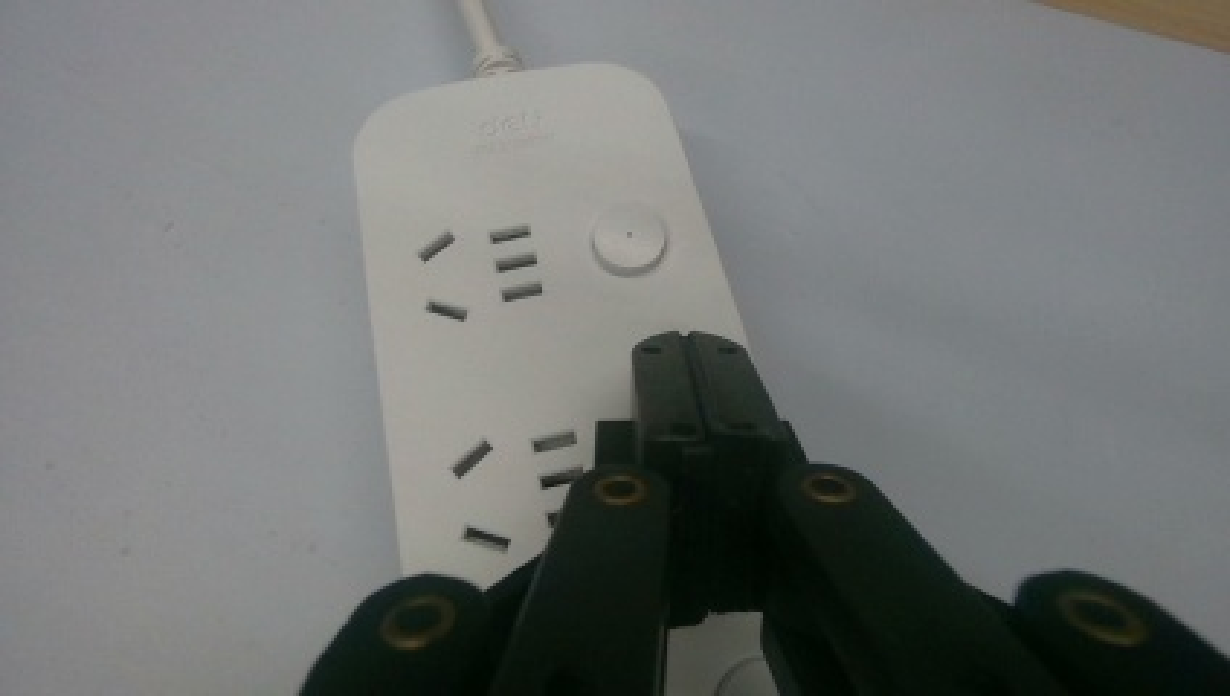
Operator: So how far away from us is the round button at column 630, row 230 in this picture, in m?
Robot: 0.12 m
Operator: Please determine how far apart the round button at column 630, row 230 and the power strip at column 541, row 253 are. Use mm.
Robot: 18 mm
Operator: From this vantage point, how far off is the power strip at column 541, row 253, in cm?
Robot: 12 cm
